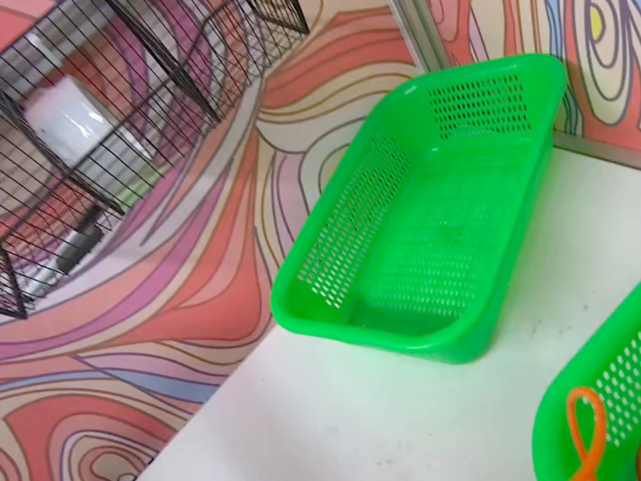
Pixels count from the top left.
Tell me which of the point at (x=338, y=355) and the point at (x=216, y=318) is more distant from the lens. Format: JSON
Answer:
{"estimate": "point at (x=216, y=318)"}
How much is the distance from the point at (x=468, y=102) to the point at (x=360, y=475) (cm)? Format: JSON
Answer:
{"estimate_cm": 45.0}
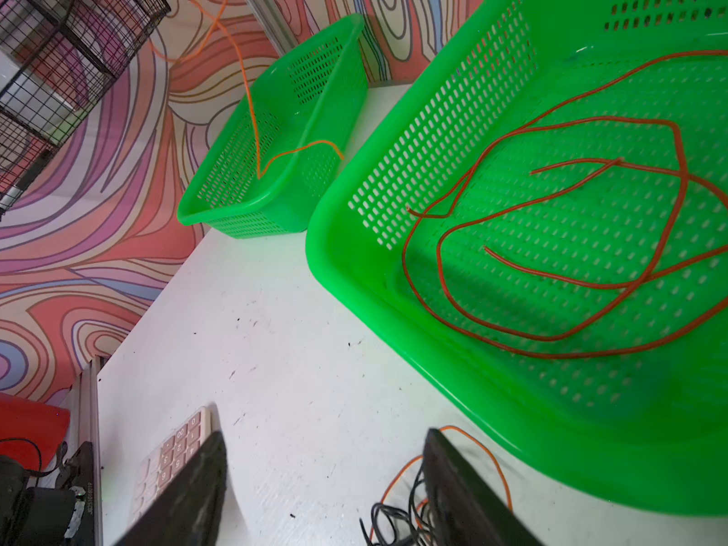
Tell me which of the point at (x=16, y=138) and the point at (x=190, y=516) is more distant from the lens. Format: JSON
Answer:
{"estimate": "point at (x=16, y=138)"}
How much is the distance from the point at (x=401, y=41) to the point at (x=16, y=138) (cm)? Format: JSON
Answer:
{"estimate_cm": 61.7}
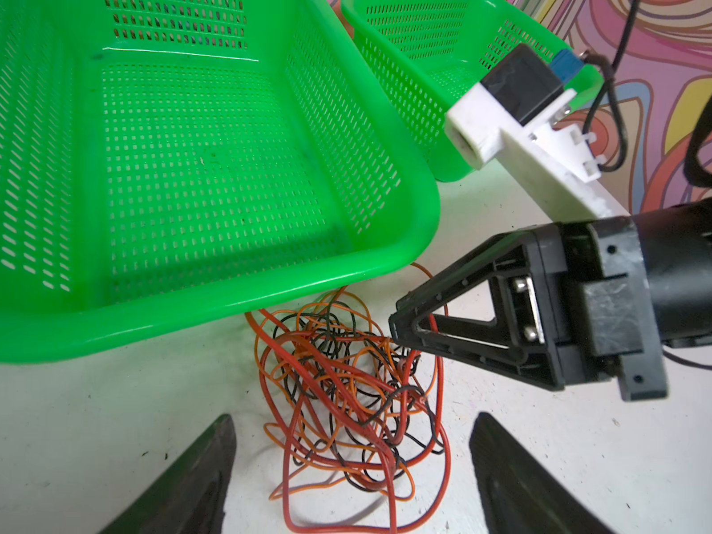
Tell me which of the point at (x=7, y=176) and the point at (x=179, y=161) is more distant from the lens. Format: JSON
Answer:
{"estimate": "point at (x=179, y=161)"}
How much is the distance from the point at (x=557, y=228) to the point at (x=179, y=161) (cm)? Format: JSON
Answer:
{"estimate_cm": 29.7}
